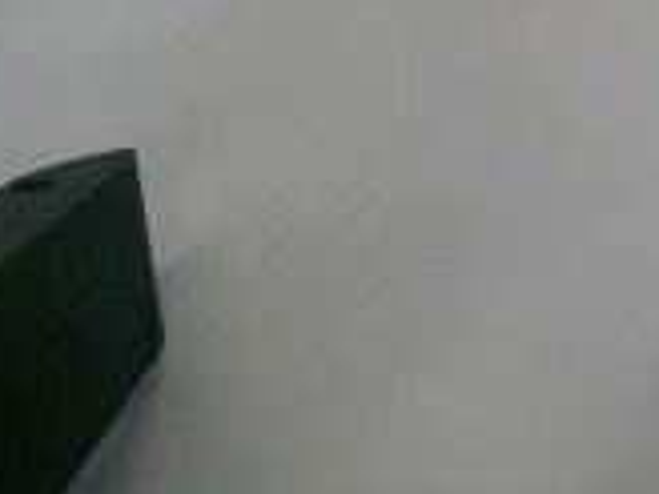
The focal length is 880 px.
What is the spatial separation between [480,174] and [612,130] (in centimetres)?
1.8

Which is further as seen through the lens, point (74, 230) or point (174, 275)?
point (174, 275)

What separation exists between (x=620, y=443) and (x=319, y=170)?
0.049 metres

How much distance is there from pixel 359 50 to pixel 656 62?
0.129ft

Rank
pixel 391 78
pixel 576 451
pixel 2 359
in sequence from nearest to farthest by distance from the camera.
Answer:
pixel 2 359 → pixel 576 451 → pixel 391 78

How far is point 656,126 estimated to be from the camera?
0.105 metres

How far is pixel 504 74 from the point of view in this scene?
0.365 feet

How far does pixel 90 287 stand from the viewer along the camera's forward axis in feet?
0.270

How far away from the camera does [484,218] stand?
10.4 centimetres

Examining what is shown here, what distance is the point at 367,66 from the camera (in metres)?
0.115

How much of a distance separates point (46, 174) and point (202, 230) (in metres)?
0.026

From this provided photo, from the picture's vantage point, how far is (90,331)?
0.270ft

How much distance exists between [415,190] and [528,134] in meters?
0.016

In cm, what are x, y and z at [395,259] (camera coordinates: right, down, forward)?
(0.8, 0.1, 10.5)

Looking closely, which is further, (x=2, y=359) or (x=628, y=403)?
(x=628, y=403)

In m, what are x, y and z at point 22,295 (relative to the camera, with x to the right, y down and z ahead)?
(-0.023, 0.004, 0.074)

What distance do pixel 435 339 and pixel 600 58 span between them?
4.3 cm

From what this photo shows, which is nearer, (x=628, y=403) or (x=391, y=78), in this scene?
(x=628, y=403)

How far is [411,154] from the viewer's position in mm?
109

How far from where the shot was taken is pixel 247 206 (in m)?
0.111

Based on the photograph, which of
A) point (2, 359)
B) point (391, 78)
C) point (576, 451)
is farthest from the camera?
point (391, 78)

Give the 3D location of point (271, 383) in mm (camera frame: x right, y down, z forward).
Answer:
(-6, 15, 102)

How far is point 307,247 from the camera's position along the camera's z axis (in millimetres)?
107
